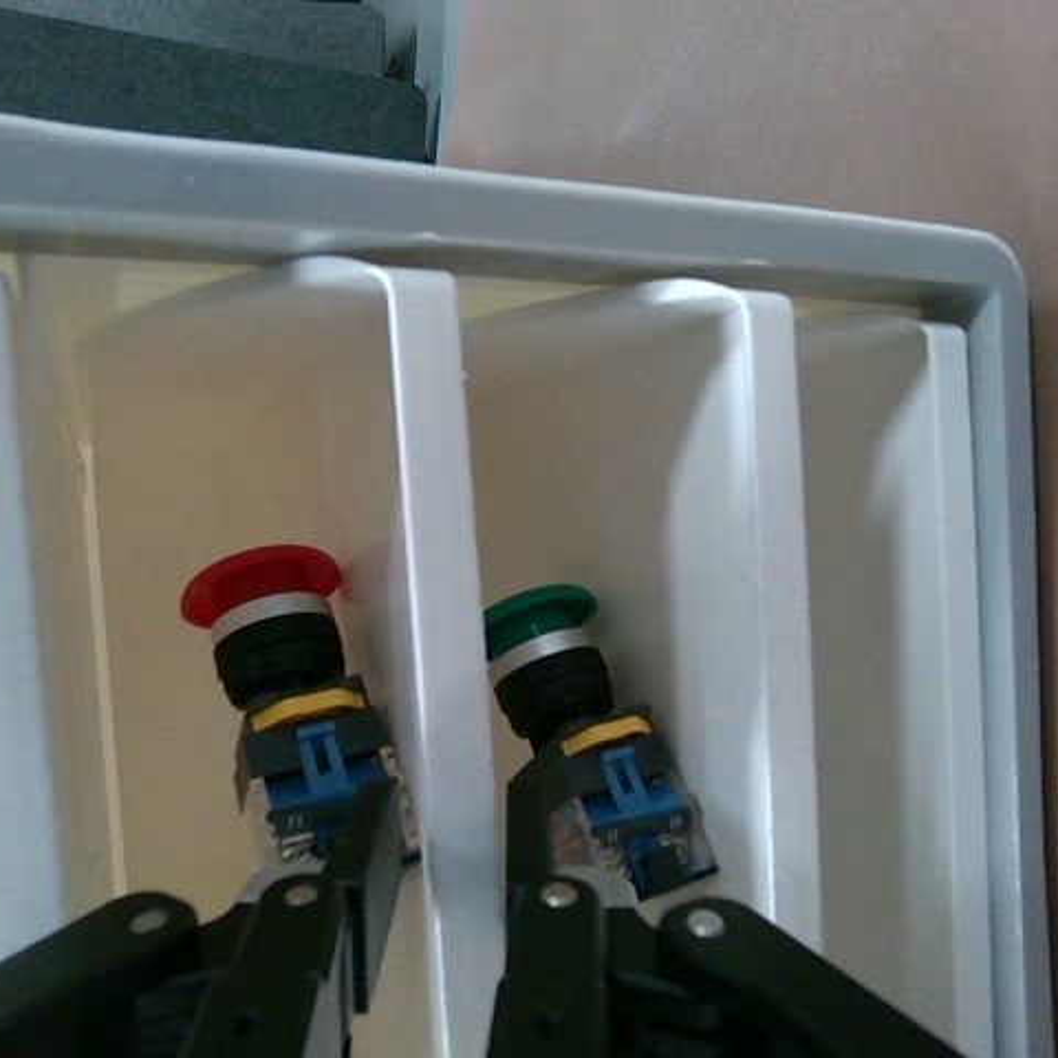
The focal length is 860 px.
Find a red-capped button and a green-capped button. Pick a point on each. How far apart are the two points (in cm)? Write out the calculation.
Red-capped button: at (241, 578), depth ~ 19.3 cm
Green-capped button: at (554, 607), depth ~ 21.6 cm
Difference in the image plane ~ 7.3 cm
Depth difference = 21.6 - 19.3 = 2.3 cm
Straight-line distance = sqrt(difference in the image plane**2 + depth difference**2) = sqrt(7.3**2 + 2.3**2) = 7.7 cm
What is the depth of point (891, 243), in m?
0.183
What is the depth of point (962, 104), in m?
0.222
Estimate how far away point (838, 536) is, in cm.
21.8
